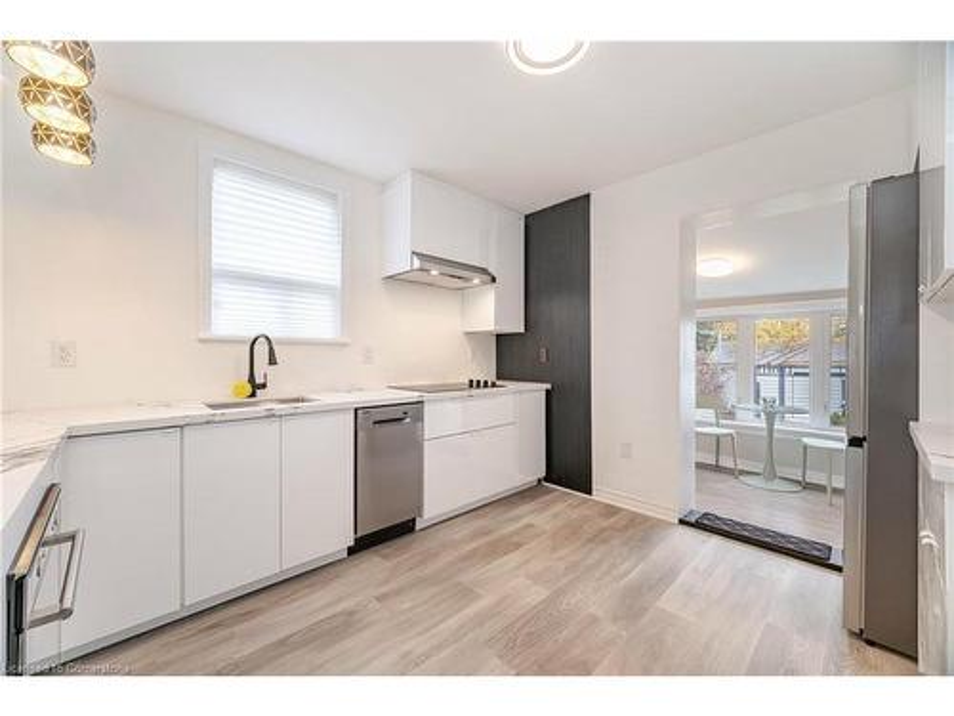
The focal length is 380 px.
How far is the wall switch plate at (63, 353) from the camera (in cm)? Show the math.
Endpoints: (63, 340), (63, 367)
Real size ≈ 12.7 cm
Size in pixels = 367 − 340 = 27 px
Depth = focal length × real size / size in pixels = 380 × 12.7 / 27 = 178.7 cm
